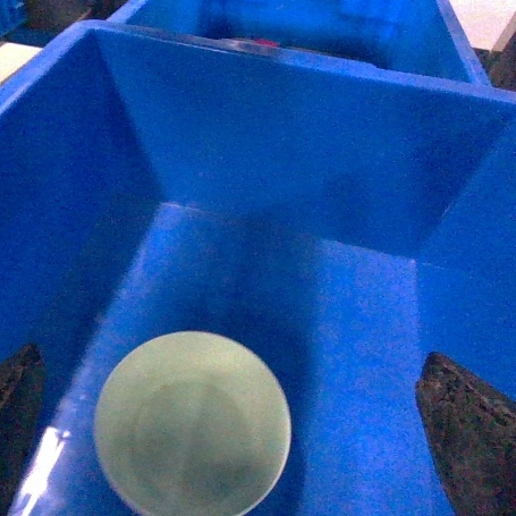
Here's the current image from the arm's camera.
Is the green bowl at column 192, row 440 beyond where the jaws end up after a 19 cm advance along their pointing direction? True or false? false
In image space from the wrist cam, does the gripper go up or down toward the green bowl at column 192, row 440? down
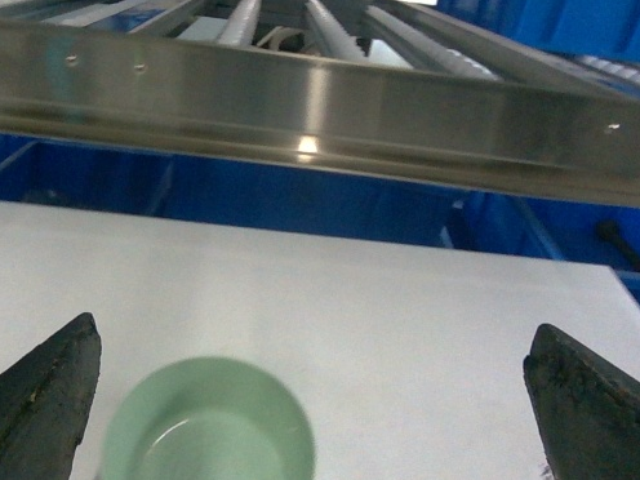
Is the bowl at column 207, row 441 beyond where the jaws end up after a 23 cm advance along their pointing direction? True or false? false
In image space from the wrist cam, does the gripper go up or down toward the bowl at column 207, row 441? down
